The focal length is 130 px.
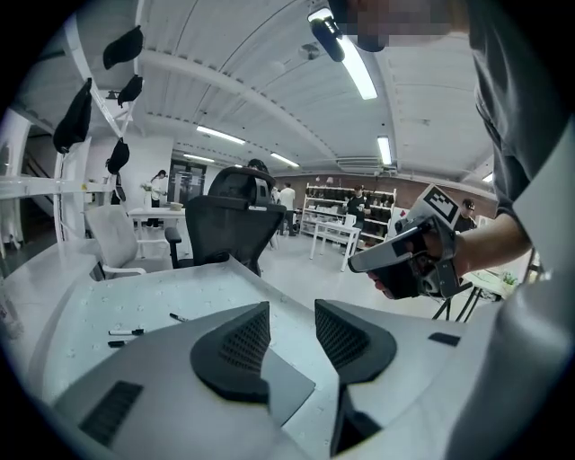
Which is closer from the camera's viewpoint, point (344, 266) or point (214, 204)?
point (214, 204)

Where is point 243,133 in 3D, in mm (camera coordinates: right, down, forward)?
(-1293, -2771, 3199)

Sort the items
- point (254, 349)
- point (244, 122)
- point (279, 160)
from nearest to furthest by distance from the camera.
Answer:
point (254, 349)
point (244, 122)
point (279, 160)

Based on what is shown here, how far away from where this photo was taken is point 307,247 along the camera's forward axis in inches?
142.29

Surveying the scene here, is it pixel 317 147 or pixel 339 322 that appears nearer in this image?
pixel 339 322

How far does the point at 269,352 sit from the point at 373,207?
4169 mm

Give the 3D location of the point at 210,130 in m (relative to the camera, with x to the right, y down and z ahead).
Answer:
(-1.762, -2.256, 2.338)

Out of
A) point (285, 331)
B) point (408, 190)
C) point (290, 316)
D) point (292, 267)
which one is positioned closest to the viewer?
point (285, 331)

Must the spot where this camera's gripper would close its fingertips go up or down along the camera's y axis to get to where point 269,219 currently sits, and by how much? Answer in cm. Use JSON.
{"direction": "up", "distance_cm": 12.0}

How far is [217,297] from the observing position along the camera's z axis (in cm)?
39.4

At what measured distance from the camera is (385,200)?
10.752ft

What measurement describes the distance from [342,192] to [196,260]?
4485 millimetres

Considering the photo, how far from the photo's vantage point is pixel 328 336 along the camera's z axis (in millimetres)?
79

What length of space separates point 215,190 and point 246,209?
0.15 metres

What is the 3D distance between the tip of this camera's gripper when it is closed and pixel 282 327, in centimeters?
30.7

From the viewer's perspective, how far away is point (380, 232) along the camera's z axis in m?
3.46

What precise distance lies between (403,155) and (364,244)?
273.5 centimetres

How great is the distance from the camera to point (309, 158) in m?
4.51

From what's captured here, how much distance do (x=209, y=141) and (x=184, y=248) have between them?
12.007ft

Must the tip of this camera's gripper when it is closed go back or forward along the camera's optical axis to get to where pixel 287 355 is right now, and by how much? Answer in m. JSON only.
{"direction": "forward", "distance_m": 0.139}

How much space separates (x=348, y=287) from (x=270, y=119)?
11.968 feet

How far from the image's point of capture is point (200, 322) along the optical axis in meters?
0.07

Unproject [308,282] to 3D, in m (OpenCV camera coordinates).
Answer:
(0.266, 0.729, 1.879)

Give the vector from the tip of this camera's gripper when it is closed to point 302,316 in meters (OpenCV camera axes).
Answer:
(0.029, 0.202, 0.259)

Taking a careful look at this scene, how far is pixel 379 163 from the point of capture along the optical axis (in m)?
3.28

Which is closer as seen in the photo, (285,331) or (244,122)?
(285,331)

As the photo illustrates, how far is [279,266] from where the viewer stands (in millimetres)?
2270
